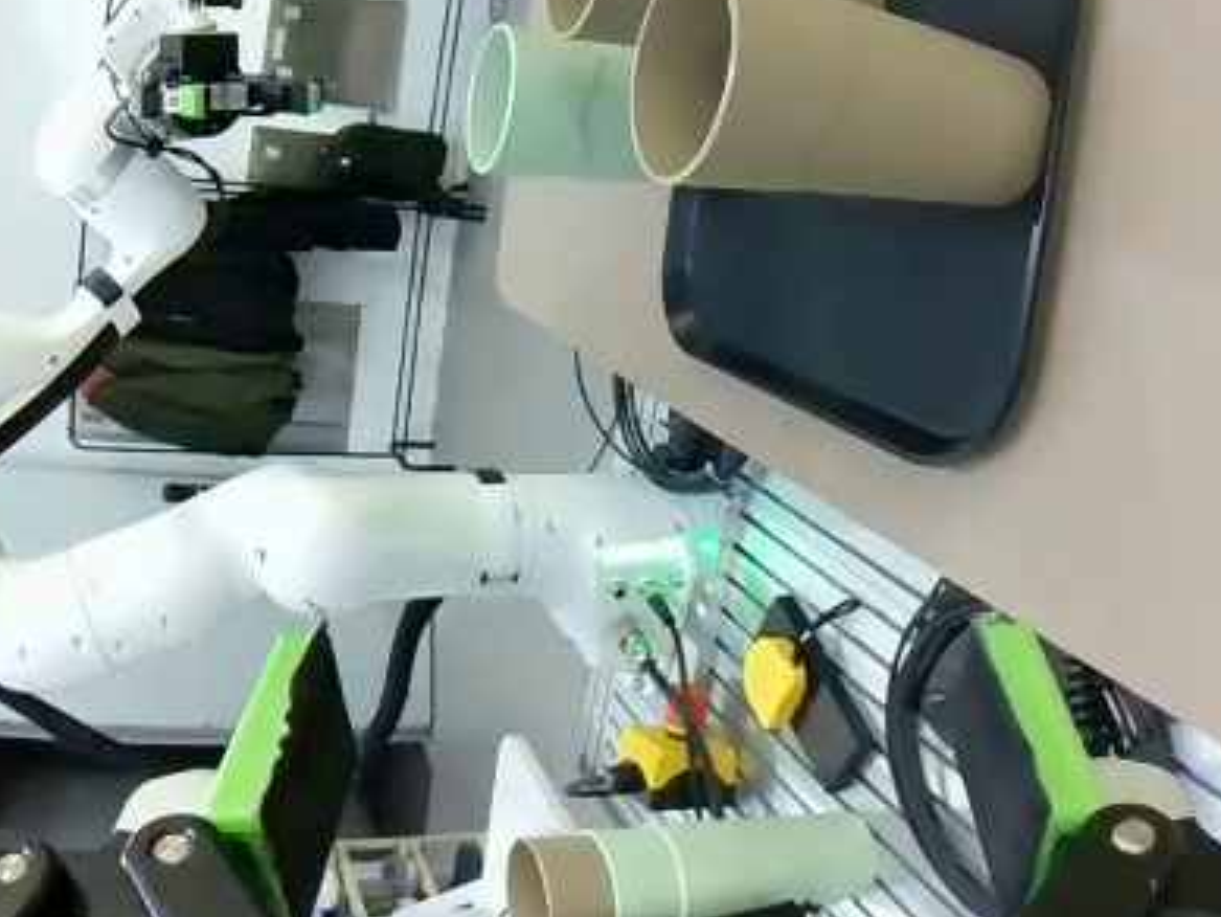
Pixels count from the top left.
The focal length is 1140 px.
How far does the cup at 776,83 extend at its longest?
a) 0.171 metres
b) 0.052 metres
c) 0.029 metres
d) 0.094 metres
a) 0.171 metres
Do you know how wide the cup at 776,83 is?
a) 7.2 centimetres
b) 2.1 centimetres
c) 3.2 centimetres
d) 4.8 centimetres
a) 7.2 centimetres
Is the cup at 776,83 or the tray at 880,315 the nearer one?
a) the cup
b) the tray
a) the cup
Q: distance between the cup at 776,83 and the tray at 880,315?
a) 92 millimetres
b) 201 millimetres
b) 201 millimetres
